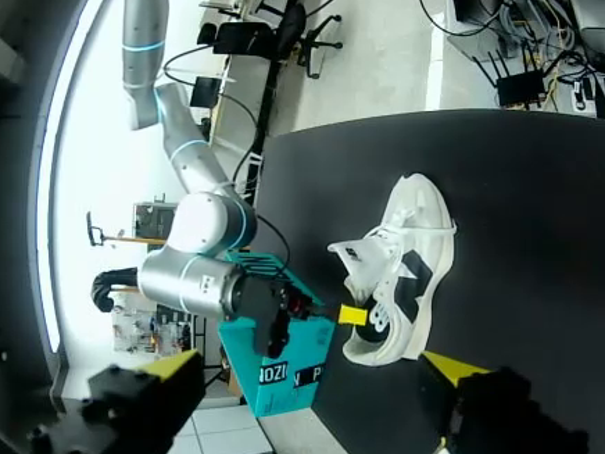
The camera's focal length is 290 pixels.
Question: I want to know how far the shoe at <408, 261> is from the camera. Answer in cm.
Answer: 36.8 cm.

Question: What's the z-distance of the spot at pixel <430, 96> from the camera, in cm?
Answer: 130.9 cm.

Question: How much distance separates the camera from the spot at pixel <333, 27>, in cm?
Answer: 222.6 cm.

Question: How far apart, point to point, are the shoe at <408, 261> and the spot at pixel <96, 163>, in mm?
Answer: 3334 mm.

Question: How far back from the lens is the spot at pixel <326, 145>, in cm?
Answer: 71.3 cm.

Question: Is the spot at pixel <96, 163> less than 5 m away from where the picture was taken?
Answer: Yes.

